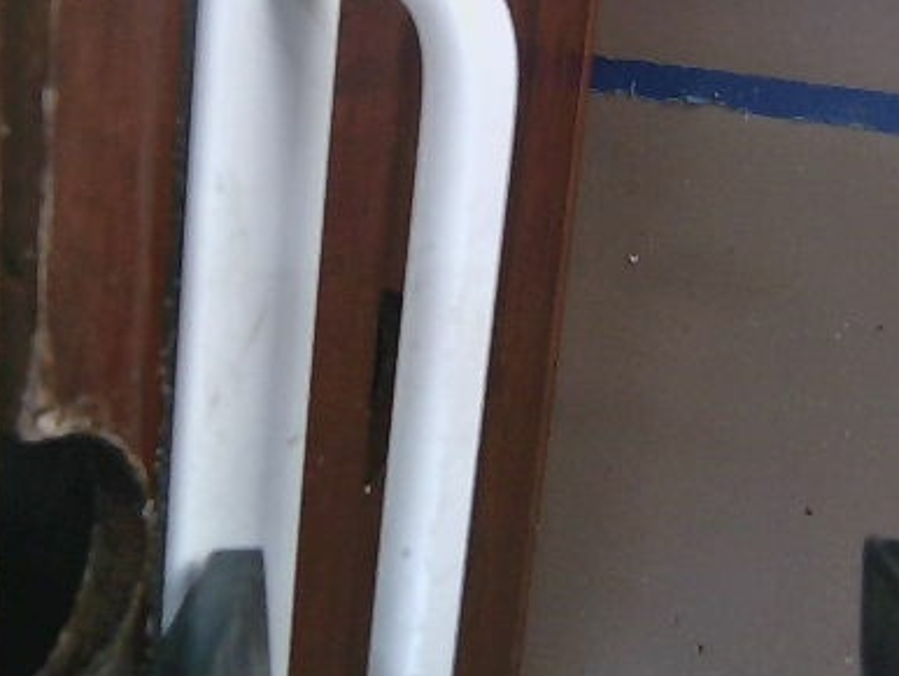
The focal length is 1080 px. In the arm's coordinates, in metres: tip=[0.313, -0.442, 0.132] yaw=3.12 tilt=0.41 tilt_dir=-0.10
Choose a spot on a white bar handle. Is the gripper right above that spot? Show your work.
White bar handle: at (450, 318)
Spot straight below the gripper: (728, 371)
Offset right in the picture ≈ -0.007 m
Offset up in the picture ≈ 0.042 m
Picture right, in the arm's axes = (cos(yaw), sin(yaw)) = (cos(3.12), sin(3.12)) = (-1.000, 0.022)
Picture up, in the arm's axes = (-sin(yaw), cos(yaw)) = (-0.022, -1.000)
Move = offset right * picture right + offset up * picture up = -0.007 * (-1.000, 0.022) + 0.042 * (-0.022, -1.000) = (0.006, -0.042) m
Goal = tip + move = (0.313, -0.442) + (0.006, -0.042) = (0.319, -0.484) m
Distance to move = sqrt(0.006^2 + (-0.042)^2) = 0.042 m
Lined up (within 0.02 m)? 0.042 >= 0.02, so no
